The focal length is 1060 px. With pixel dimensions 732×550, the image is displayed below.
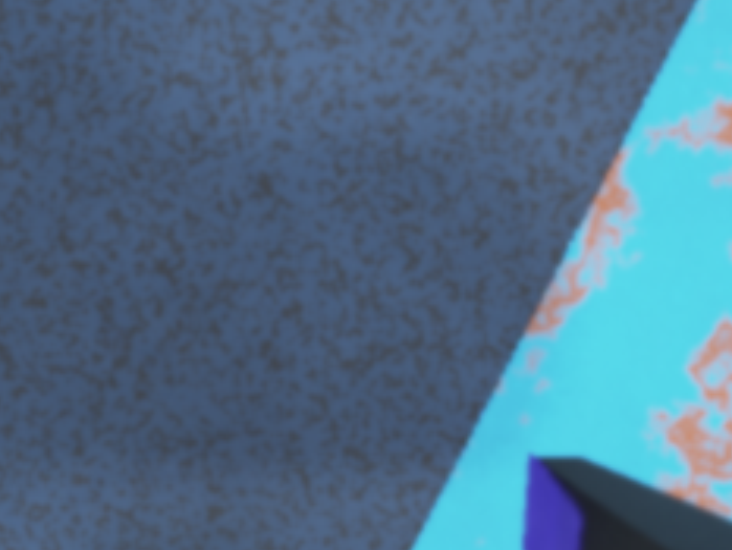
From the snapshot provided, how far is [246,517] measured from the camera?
0.21m

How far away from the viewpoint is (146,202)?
203 millimetres

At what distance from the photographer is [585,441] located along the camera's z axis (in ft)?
0.71

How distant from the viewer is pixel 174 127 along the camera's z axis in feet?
0.66

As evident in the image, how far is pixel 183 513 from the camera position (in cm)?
21.4

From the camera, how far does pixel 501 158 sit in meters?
0.21

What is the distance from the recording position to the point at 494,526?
0.22 metres

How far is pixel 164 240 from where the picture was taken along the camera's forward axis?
20.4 cm

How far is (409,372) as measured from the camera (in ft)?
0.70
